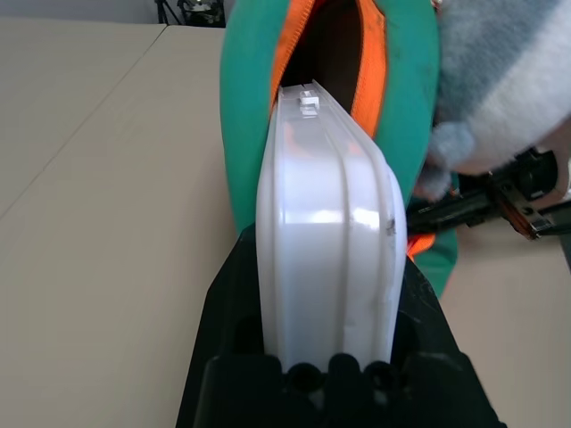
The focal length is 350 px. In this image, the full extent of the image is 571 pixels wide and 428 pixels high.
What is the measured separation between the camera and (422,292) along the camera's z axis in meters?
0.08

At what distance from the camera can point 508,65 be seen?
129mm

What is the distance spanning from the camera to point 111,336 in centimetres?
29.9

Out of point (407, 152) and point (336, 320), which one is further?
point (407, 152)

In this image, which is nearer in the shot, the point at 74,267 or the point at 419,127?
the point at 419,127

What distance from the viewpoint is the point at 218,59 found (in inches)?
23.16

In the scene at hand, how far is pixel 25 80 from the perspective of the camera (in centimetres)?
55.1

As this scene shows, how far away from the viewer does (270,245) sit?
0.225 ft

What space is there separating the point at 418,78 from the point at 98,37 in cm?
69.9

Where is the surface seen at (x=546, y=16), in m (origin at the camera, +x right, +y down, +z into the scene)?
(0.093, -0.072, 0.126)

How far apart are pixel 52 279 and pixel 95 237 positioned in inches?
2.17

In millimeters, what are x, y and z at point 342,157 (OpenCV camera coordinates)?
(12, -13, 77)

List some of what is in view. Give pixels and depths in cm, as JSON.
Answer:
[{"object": "pencil case", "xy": [328, 209], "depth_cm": 6.8}]

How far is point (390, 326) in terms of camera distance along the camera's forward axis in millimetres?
72

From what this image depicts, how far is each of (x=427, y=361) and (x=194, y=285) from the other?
0.29 m

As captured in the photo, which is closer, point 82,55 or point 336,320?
point 336,320

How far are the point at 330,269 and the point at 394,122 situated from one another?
8.7 cm

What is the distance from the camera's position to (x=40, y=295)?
32.3 centimetres
